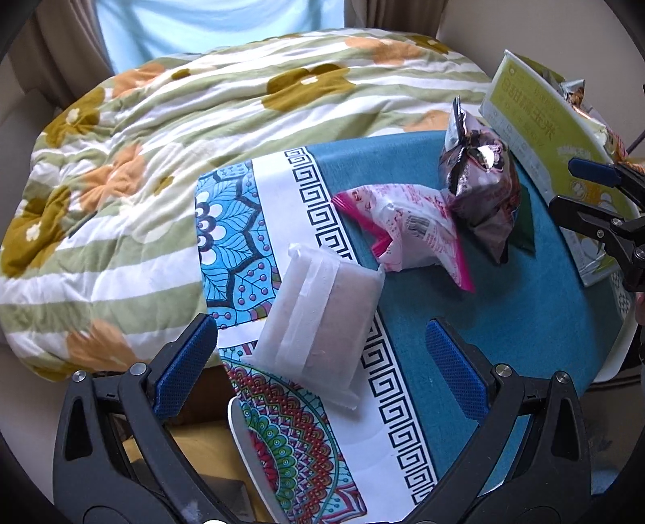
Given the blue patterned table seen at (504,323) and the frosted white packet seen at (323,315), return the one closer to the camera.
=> frosted white packet
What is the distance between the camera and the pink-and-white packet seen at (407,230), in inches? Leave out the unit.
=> 6.6
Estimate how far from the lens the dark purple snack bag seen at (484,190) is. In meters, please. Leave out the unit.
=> 0.154
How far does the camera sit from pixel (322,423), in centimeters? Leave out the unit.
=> 15.8
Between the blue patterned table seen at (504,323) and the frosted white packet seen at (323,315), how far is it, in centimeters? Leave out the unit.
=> 18.0
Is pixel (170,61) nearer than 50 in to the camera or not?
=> yes
